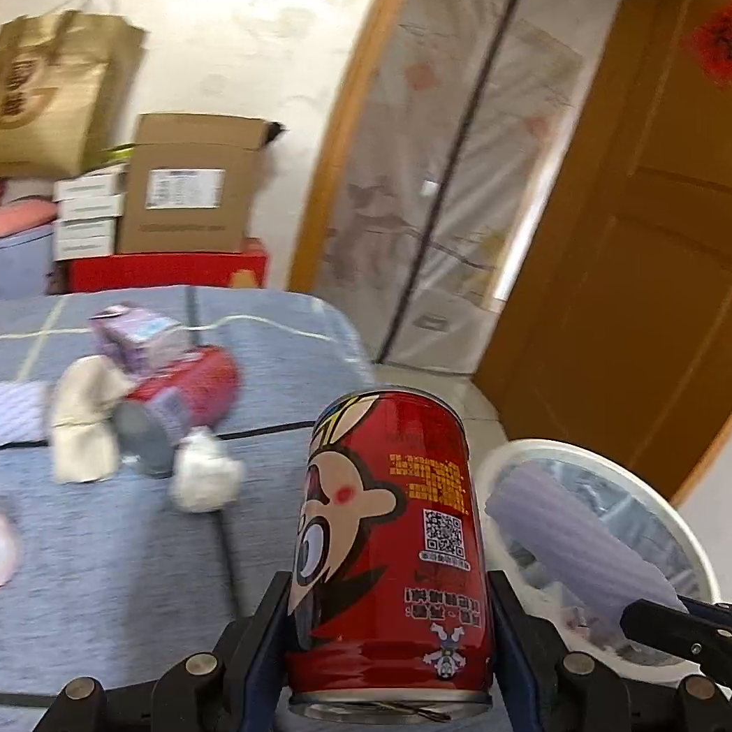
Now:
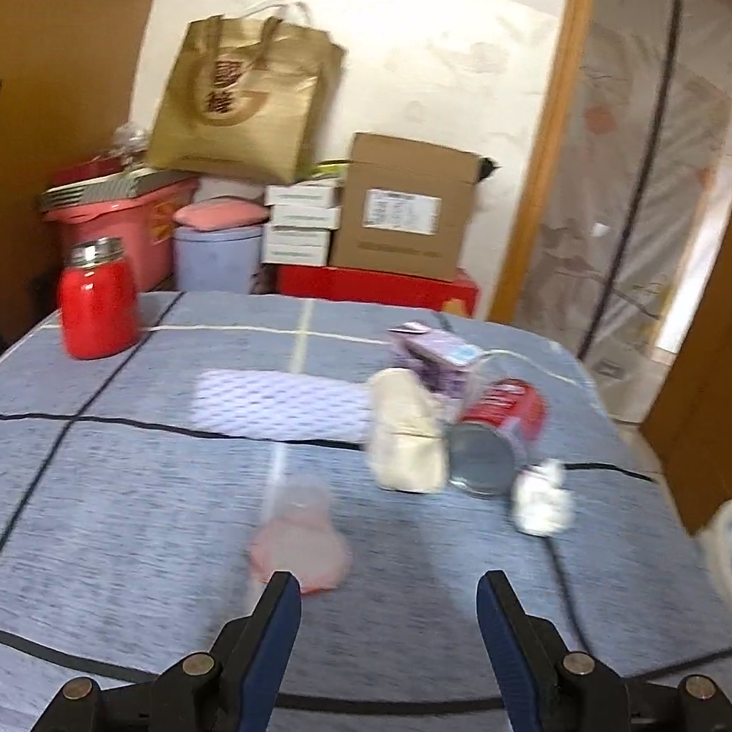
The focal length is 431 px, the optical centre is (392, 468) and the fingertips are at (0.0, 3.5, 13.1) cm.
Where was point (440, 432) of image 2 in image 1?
[100, 417]
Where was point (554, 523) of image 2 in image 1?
[213, 497]
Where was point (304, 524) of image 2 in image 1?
out of view
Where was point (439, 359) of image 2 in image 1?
[124, 339]
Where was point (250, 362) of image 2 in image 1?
out of view
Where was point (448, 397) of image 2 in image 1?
[139, 376]
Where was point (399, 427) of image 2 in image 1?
[60, 418]
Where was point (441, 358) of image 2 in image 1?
[125, 338]
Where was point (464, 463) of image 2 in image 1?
[133, 444]
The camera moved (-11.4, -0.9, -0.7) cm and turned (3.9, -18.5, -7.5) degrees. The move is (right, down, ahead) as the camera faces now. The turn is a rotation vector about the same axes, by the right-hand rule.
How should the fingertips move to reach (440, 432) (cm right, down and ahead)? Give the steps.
Match in image 1: (100, 417)
Lens distortion: too large to triangulate
Estimated depth ≈ 24.8 cm
Right of the camera = (x - centre x) * depth / focal length = (440 - 392) * 24.8 / 431 = 2.8 cm
Down from the camera = (y - centre y) * depth / focal length = (432 - 468) * 24.8 / 431 = -2.1 cm
From the fingertips = (right, down, depth) - fingertips = (2.8, -2.1, 24.8) - (0.0, 3.5, 13.1) = (2.8, -5.6, 11.7) cm
Between the fingers? no
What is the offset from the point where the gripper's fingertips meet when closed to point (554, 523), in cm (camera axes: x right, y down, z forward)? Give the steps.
Match in image 1: (213, 497)
Lens distortion: too large to triangulate
Estimated depth ≈ 23.3 cm
Right of the camera ≈ 9.3 cm
Down from the camera ≈ 3.2 cm
From the fingertips = (right, down, depth) - fingertips = (9.3, 3.2, 23.3) - (0.0, 3.5, 13.1) = (9.3, -0.3, 10.2) cm
Between the fingers? no
